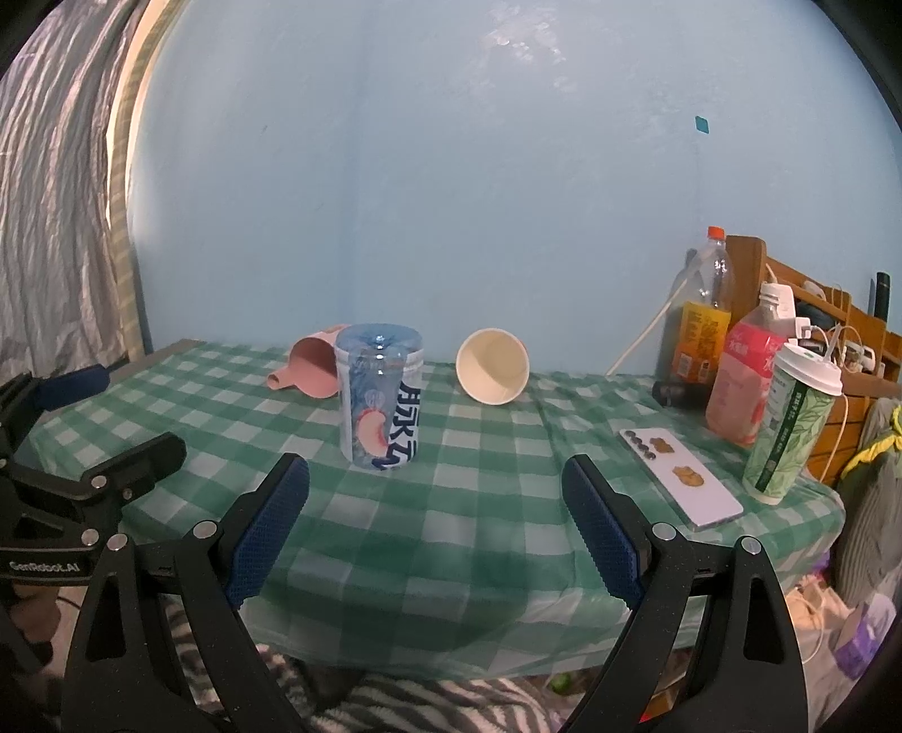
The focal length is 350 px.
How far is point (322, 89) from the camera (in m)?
0.402
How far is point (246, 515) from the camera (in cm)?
7.3
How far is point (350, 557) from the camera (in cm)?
18.2
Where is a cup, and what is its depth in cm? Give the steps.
Position in the image: (493, 360)
Opposite edges: (455, 366), (529, 366)
Span in pixels = 529 - 455 = 74 px
Real span ≈ 8.7 cm
Depth = focal length × real span / span in pixels = 350 × 8.7 / 74 = 41.1 cm
